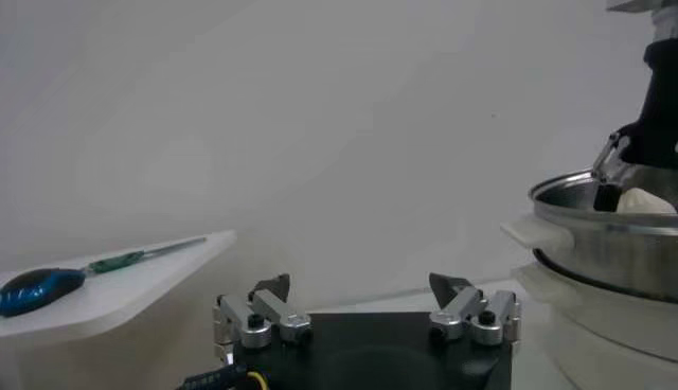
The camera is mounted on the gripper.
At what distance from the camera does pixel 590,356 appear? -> 34.4cm
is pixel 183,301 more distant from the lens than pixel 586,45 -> Yes
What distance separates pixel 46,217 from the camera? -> 68.6cm
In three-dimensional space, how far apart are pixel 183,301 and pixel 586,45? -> 91.7cm
